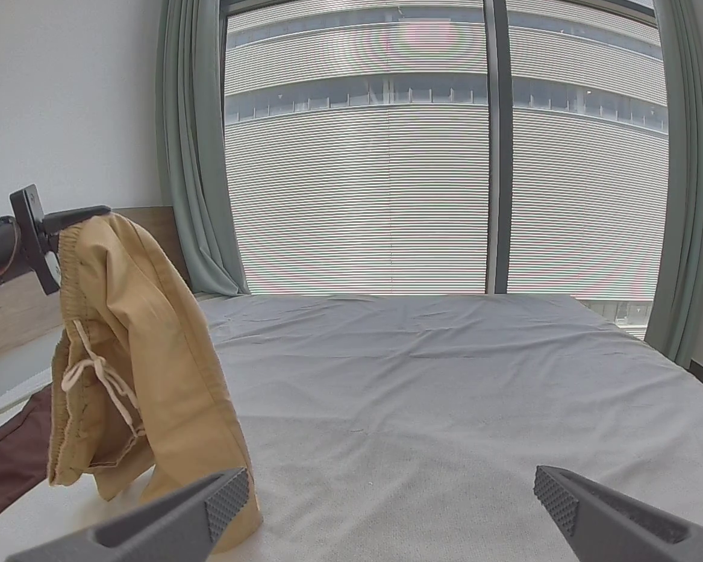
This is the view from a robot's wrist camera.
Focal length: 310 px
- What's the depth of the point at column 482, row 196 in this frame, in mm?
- 1445 millimeters
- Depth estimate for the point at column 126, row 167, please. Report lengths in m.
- 1.296 meters
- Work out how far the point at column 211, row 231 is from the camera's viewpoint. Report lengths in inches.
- 59.3 inches
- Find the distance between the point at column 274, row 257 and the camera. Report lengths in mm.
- 1609 millimeters
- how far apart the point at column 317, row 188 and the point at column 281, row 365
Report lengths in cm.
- 100.0 centimeters
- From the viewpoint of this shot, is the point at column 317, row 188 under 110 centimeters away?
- no
